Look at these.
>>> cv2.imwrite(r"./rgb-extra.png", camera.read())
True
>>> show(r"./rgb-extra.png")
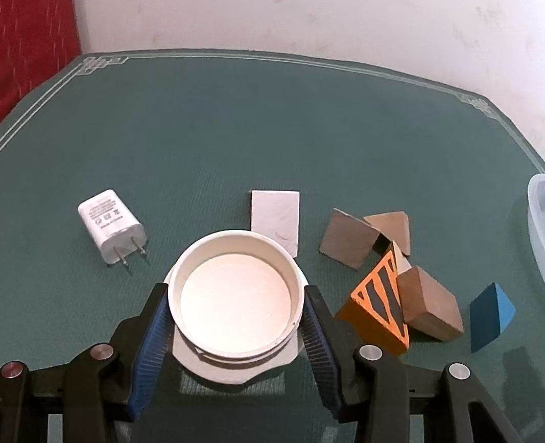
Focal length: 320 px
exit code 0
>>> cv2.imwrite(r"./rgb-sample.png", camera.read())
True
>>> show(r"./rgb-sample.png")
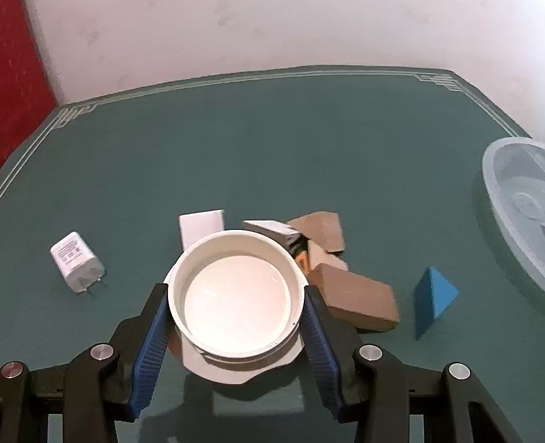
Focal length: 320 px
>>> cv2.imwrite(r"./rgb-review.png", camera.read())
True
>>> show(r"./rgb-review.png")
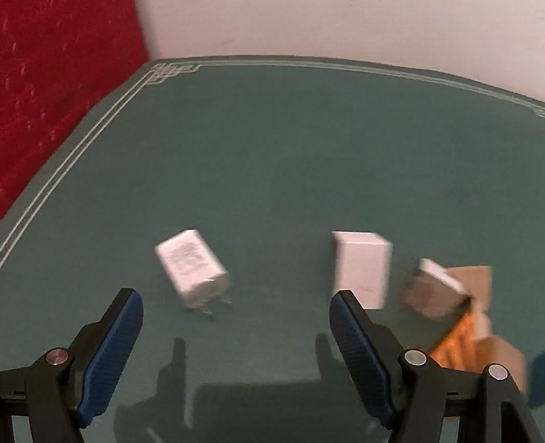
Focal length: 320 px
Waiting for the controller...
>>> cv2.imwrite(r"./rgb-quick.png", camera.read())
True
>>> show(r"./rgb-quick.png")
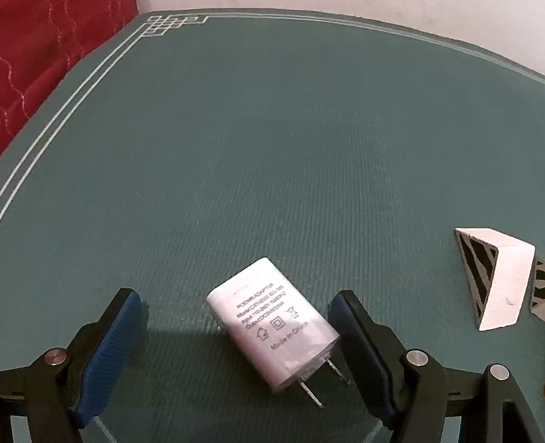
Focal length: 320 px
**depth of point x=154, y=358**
0.112 meters

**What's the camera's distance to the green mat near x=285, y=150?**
0.184 meters

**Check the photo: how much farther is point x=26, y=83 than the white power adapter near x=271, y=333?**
0.091 meters

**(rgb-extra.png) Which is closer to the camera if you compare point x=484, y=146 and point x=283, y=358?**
point x=283, y=358

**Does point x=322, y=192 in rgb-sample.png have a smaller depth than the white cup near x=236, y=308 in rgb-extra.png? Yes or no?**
no

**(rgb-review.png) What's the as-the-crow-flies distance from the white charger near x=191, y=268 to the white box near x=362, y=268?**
0.100 meters

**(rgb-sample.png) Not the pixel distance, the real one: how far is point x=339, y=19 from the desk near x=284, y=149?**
0.316 meters

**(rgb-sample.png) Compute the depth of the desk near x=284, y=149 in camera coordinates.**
0.315 meters

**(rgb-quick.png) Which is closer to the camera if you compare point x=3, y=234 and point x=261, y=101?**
point x=3, y=234

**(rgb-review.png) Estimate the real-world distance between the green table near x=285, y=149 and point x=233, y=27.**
0.318 meters

